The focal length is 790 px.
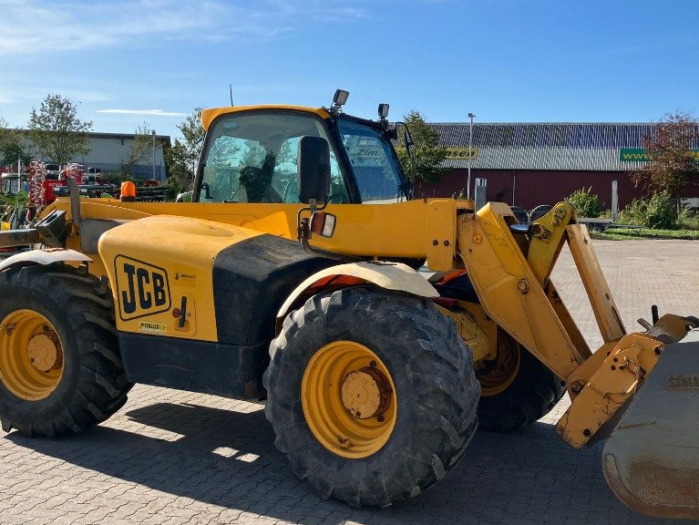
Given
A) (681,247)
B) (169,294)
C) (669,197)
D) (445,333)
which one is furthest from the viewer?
(669,197)

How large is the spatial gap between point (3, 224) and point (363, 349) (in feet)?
55.0

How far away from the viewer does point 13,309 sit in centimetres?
567

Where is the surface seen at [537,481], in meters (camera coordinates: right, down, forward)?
(1.17, 1.37, 4.89)

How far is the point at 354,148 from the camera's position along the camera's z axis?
18.3 feet

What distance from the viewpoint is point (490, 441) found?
222 inches

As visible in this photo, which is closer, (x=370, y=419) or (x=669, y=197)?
(x=370, y=419)

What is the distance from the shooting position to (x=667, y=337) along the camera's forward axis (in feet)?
13.8

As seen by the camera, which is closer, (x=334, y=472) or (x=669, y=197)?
(x=334, y=472)

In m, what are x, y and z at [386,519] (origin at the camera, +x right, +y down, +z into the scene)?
(0.20, 1.39, 4.28)

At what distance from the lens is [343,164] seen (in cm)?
535

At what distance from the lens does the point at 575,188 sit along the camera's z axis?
152 ft

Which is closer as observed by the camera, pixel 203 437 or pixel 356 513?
pixel 356 513

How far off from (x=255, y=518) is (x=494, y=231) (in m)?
2.13

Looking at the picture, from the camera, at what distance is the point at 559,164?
153ft

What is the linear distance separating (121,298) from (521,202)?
1673 inches

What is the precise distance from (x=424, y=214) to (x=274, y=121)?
1382 mm

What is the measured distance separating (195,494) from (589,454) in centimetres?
264

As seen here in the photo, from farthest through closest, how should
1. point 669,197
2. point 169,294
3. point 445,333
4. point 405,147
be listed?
1. point 669,197
2. point 405,147
3. point 169,294
4. point 445,333

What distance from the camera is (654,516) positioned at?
11.9 feet

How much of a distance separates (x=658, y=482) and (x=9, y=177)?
22.5m

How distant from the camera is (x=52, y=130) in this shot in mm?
49433

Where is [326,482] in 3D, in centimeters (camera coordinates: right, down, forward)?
(-12, 122, 442)
